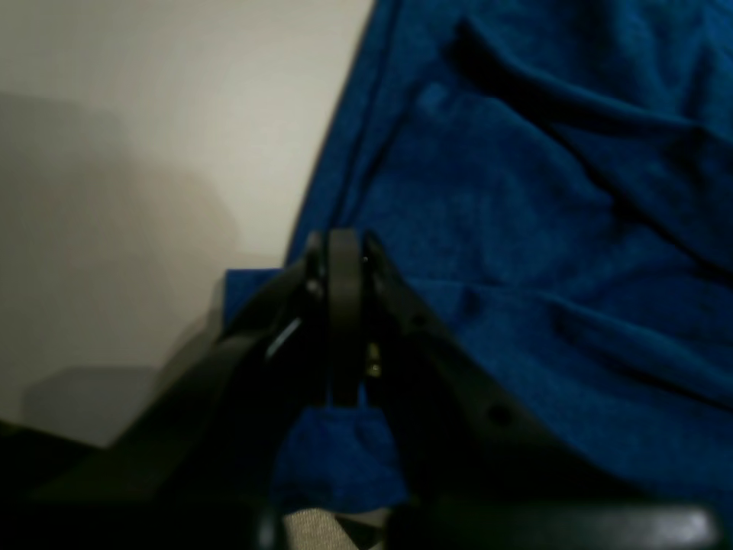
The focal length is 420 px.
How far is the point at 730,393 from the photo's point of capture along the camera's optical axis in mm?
157

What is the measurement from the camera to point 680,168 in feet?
0.55

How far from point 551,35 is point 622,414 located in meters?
0.15

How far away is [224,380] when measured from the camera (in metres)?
0.07

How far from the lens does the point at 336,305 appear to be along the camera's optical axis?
0.10 m

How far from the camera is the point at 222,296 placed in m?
0.15

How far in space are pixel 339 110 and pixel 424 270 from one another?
0.232 ft

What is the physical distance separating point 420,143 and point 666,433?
0.14 meters

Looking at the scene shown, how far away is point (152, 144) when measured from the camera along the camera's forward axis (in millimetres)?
158

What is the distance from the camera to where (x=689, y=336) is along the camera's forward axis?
6.46 inches

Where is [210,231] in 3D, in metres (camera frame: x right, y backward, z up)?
(-0.060, -0.156, 0.017)

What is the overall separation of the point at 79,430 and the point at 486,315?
0.517 ft

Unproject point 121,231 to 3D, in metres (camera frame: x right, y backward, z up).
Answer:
(-0.095, -0.154, 0.017)

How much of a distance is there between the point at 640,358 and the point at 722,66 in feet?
0.41

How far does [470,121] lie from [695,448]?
14.6cm

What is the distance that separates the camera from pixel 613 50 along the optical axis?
6.81 inches

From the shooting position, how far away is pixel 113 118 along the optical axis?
0.16 meters

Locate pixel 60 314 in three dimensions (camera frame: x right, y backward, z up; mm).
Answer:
(-117, -150, -15)
